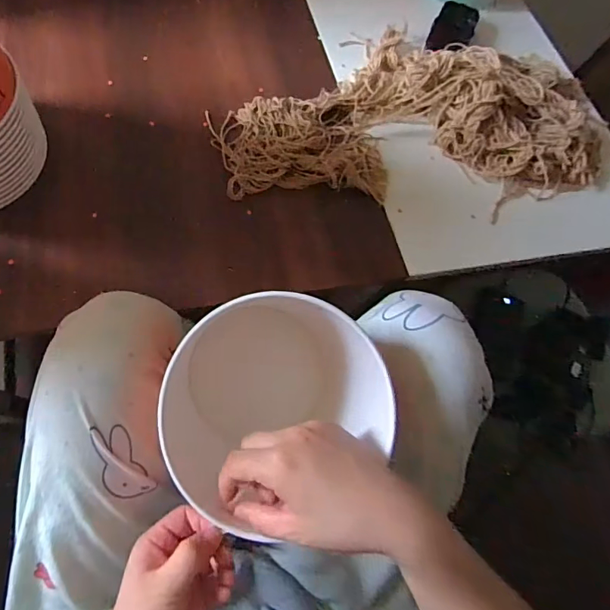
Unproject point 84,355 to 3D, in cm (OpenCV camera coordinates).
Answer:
(-16.1, 3.6, 31.2)

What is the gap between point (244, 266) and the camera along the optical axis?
478 millimetres

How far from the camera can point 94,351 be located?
1.032 ft

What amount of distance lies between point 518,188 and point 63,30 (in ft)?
2.00

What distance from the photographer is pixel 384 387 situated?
1.133 feet

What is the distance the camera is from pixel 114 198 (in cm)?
44.8

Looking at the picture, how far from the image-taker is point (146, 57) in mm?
523

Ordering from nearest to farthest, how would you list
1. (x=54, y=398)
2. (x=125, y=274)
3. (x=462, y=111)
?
(x=54, y=398)
(x=125, y=274)
(x=462, y=111)

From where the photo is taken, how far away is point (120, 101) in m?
0.49

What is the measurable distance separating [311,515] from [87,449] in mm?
164

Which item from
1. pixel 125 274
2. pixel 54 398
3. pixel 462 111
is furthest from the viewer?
pixel 462 111

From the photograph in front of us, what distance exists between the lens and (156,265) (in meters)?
0.45

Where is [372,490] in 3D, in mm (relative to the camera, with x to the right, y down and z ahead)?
(34, 103, 294)

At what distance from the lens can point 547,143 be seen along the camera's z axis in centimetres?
57.4

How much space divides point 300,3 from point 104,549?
69.4 centimetres

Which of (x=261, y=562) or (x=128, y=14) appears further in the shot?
(x=128, y=14)

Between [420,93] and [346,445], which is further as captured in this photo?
[420,93]

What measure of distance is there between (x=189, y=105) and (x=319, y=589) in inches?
20.40

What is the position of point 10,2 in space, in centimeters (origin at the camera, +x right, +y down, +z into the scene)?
(-39.9, -41.1, 49.9)

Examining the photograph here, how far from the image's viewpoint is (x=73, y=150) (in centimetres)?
44.3

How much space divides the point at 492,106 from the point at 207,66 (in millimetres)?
346

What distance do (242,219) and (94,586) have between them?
350mm
